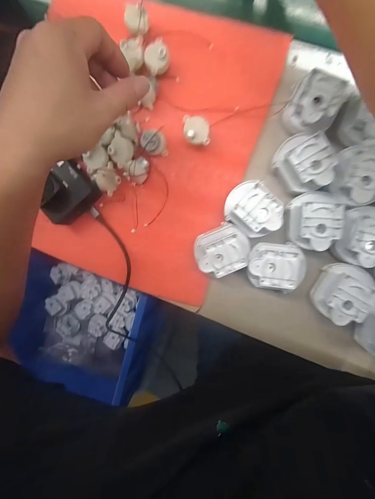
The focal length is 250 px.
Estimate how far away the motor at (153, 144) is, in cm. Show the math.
Endpoints: (139, 142), (166, 142)
Physical span ≈ 3.5 cm
Span in pixels = 166 - 139 = 27 px
Distance from the camera = focal length × physical span / span in pixels = 250 × 3.5 / 27 = 32.4 cm
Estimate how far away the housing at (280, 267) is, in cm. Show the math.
Endpoints: (247, 267), (306, 267)
Physical span ≈ 7.5 cm
Span in pixels = 306 - 247 = 59 px
Distance from the camera = focal length × physical span / span in pixels = 250 × 7.5 / 59 = 31.8 cm
